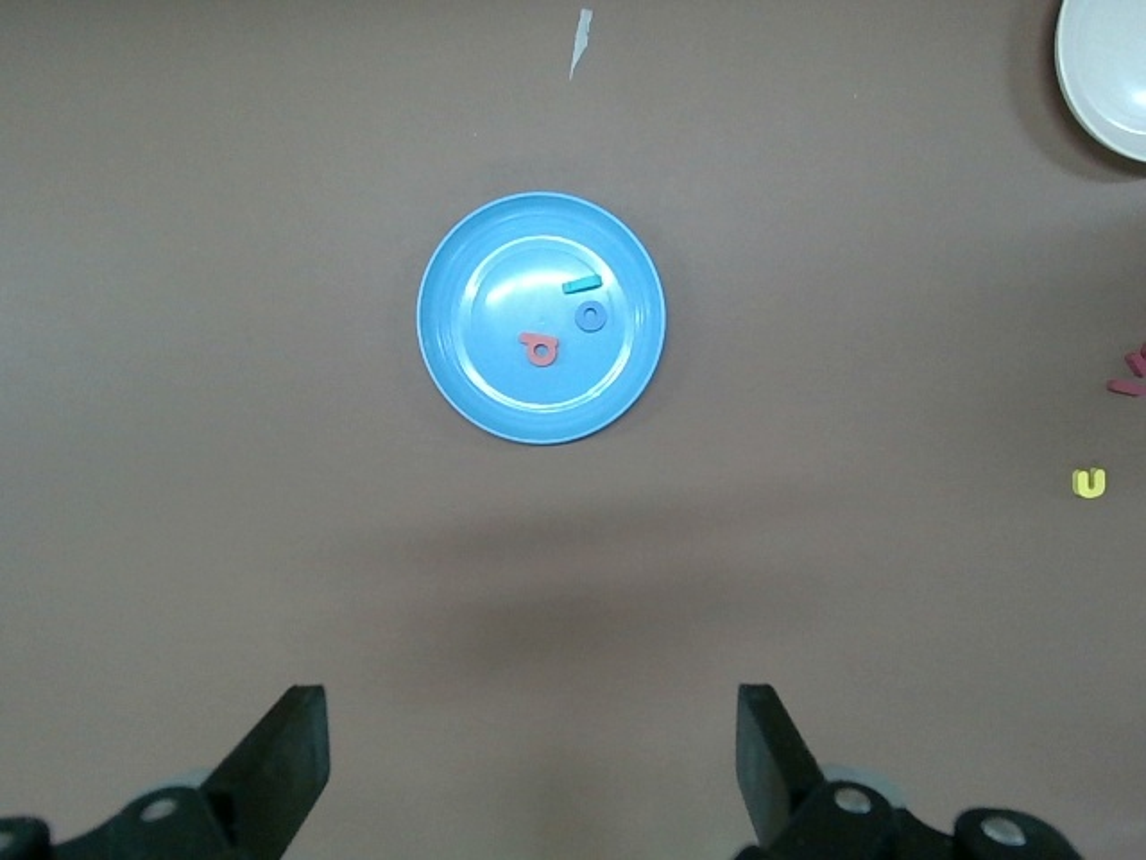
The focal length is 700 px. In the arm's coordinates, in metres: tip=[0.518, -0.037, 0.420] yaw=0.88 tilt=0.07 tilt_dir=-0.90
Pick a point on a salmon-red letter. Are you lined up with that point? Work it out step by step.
Salmon-red letter: pixel (539, 348)
Going straight down, the gripper lands at: (573, 437)
Error right in the picture ≈ -0.026 m
Error up in the picture ≈ 0.073 m
Picture right, in the arm's axes = (cos(yaw), sin(yaw)) = (cos(0.88), sin(0.88)) = (0.637, 0.771)
Picture up, in the arm's axes = (-sin(yaw), cos(yaw)) = (-0.771, 0.637)
Move = error right * picture right + error up * picture up = -0.026 * (0.637, 0.771) + 0.073 * (-0.771, 0.637) = (-0.073, 0.026) m
New position = tip + move = (0.518, -0.037) + (-0.073, 0.026) = (0.445, -0.011) m
Distance to move = sqrt((-0.073)^2 + 0.026^2) = 0.077 m
Lined up (within 0.02 m)? 0.077 >= 0.02, so no
